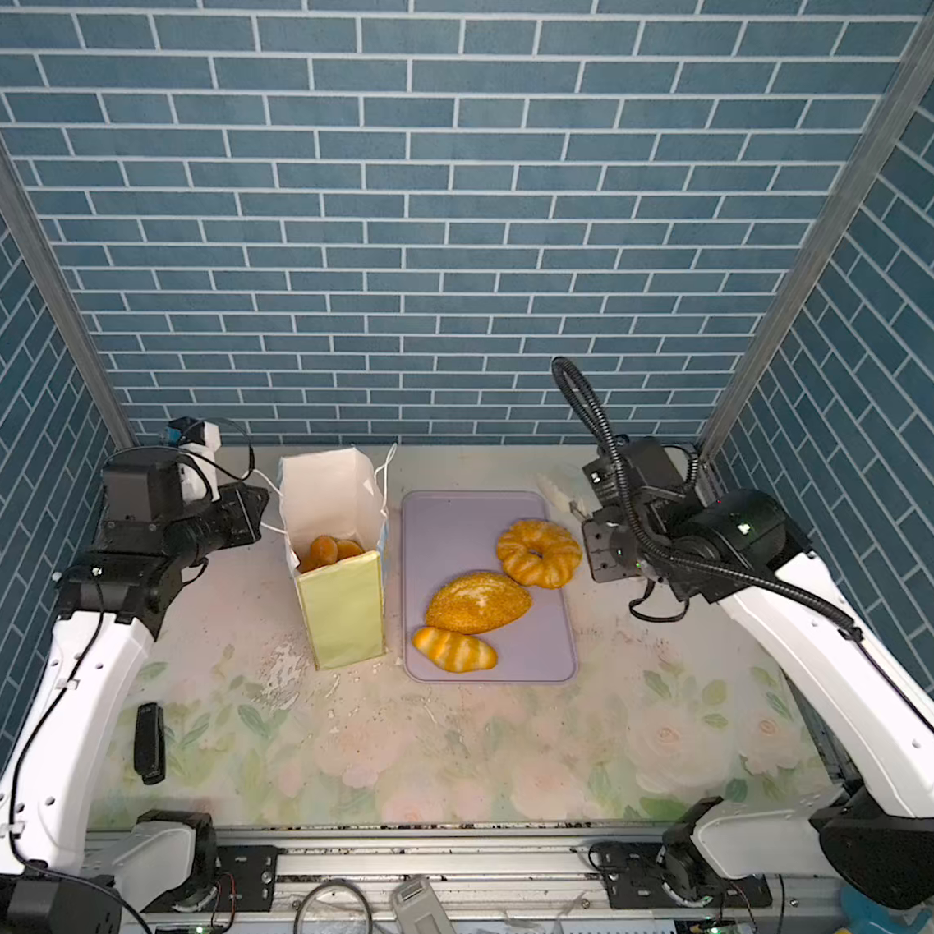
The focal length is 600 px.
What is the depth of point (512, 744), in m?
0.865
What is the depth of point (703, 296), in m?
1.028
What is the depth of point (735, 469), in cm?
120.5
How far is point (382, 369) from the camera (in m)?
1.134
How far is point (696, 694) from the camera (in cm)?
91.8
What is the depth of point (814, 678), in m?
0.430
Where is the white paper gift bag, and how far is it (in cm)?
(326, 493), 88.6 cm
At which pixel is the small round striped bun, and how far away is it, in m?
(330, 549), 0.982 m
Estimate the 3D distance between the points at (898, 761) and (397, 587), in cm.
71.6
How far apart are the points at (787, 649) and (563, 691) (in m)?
0.504
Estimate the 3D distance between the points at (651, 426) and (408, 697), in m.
0.773
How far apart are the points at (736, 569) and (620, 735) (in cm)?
53.1
